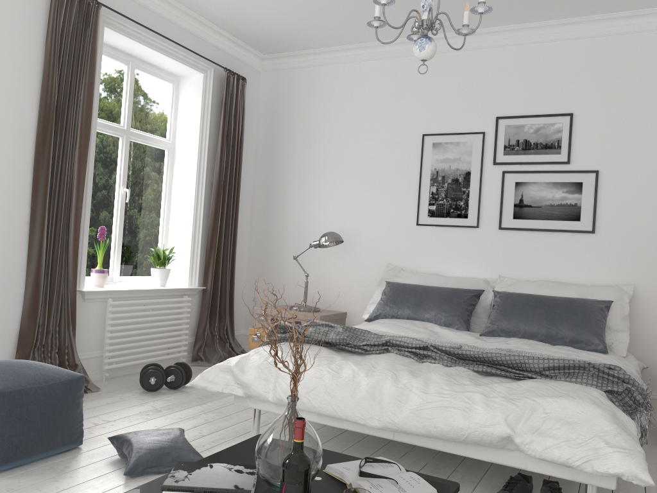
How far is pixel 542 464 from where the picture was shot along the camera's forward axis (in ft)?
7.73

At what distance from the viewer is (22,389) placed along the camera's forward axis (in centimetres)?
255

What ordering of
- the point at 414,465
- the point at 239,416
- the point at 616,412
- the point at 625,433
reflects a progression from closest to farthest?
1. the point at 625,433
2. the point at 616,412
3. the point at 414,465
4. the point at 239,416

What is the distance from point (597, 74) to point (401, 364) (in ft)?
9.85

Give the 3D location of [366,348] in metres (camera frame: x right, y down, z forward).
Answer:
(0.21, 0.58, 3.20)

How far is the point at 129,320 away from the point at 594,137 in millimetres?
3855

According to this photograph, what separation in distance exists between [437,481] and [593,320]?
2368 mm

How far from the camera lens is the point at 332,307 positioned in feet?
17.7

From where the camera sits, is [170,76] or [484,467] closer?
[484,467]

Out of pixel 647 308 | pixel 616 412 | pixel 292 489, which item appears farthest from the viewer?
pixel 647 308

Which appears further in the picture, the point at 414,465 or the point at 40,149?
the point at 40,149

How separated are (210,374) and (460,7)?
331 cm

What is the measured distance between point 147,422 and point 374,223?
107 inches

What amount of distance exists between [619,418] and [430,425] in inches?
30.5

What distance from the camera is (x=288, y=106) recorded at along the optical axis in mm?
5717

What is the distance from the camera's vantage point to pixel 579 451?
2178mm

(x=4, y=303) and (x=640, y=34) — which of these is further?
(x=640, y=34)

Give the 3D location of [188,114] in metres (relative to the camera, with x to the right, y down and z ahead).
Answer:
(-1.28, -1.21, 5.23)

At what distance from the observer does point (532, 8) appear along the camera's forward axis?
4.32 metres

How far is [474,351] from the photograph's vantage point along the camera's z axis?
292 centimetres

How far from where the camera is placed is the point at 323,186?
5492 millimetres

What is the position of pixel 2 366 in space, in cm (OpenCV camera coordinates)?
(-154, 56, 269)

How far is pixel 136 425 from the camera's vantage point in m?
3.26
